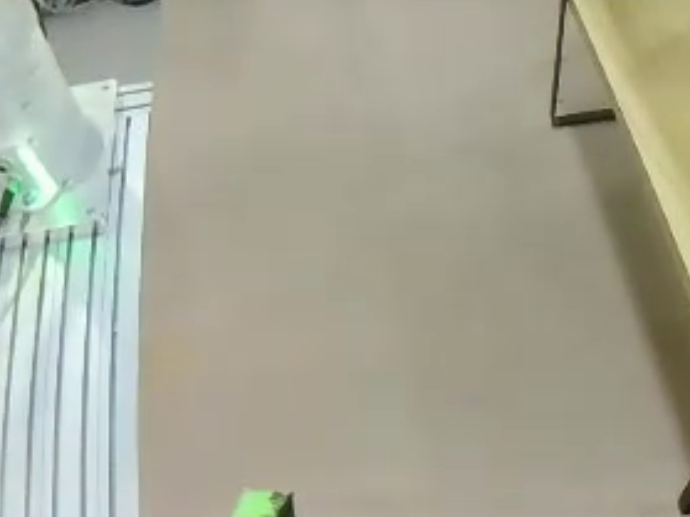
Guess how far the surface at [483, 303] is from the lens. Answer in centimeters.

73 cm

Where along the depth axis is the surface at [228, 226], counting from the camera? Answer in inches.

32 in

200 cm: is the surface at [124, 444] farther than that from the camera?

no

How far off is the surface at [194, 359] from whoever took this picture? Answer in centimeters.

73 cm

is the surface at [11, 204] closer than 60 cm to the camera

no

